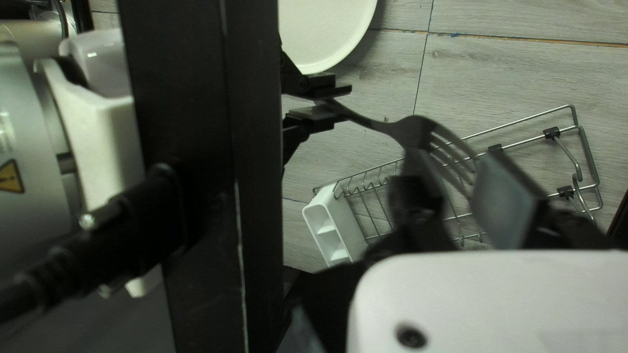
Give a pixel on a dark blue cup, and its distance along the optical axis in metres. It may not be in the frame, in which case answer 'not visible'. not visible
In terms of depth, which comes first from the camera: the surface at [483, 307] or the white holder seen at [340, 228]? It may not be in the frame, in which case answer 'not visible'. The surface at [483, 307]
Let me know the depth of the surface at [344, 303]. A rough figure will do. 0.09 m
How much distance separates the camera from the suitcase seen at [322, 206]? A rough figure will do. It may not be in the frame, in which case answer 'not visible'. not visible
